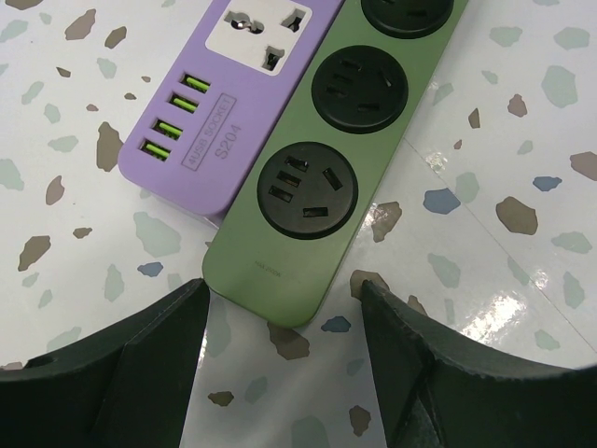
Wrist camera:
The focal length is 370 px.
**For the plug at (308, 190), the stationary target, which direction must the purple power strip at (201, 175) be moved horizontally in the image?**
right

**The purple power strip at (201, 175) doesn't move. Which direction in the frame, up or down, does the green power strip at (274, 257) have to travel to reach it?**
up

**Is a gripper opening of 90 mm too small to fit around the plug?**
no

